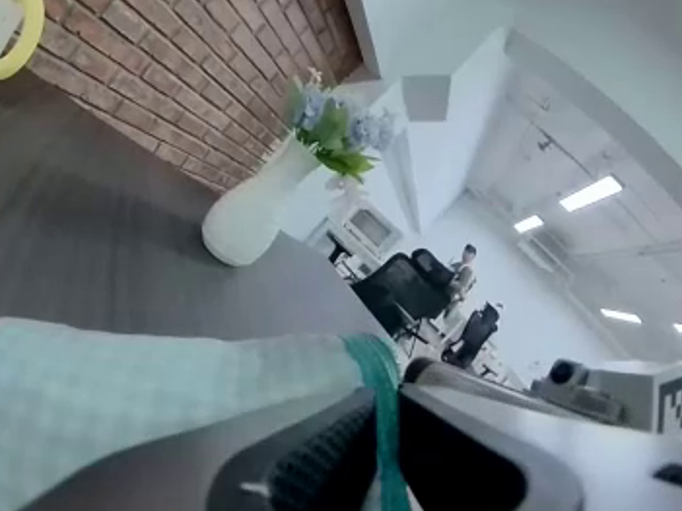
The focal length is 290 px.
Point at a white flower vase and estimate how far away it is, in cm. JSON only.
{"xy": [245, 222], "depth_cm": 38.9}
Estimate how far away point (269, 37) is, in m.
0.769
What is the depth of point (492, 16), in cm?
112.6
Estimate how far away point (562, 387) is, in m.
0.171
